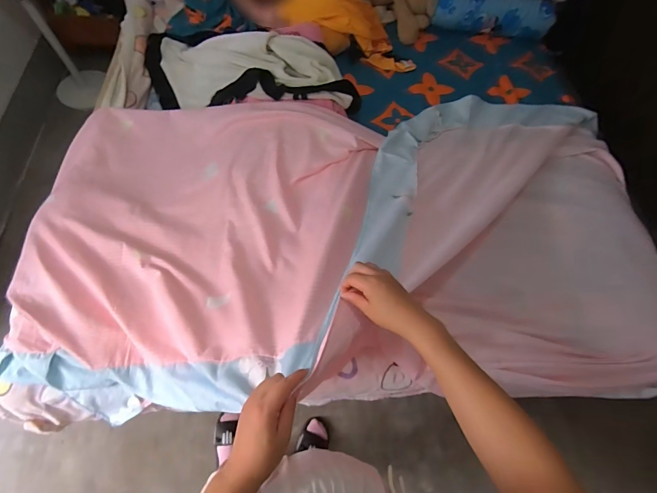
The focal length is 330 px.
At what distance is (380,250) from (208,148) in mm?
635

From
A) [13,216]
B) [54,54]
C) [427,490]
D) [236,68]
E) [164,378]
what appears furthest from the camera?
[54,54]

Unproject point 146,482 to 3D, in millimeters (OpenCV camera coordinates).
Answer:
(-625, 804, 1109)

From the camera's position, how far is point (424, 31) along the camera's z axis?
139.9 cm

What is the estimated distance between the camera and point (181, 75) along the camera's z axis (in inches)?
44.17

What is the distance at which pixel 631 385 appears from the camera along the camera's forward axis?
3.570 ft

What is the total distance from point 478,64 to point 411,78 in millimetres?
314

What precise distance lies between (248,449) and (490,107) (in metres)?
1.359

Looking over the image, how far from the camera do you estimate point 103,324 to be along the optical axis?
733mm

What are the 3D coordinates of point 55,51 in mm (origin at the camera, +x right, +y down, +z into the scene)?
(-1474, -1050, 1692)

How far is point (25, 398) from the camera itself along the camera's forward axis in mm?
729

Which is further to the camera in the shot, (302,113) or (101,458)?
(101,458)

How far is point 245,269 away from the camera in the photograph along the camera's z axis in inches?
29.75

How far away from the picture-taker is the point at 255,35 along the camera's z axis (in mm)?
1023

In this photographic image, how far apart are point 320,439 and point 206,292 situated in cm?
77.3

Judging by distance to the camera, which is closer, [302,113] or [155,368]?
[155,368]

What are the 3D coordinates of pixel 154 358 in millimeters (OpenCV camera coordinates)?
(-374, 239, 689)

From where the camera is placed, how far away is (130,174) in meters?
0.925

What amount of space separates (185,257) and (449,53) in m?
1.340

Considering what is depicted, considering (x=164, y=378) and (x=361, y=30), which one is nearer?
(x=164, y=378)

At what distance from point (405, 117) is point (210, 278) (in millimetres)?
860

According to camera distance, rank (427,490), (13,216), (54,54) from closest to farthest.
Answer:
(427,490) → (13,216) → (54,54)

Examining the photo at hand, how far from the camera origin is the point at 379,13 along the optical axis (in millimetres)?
1388
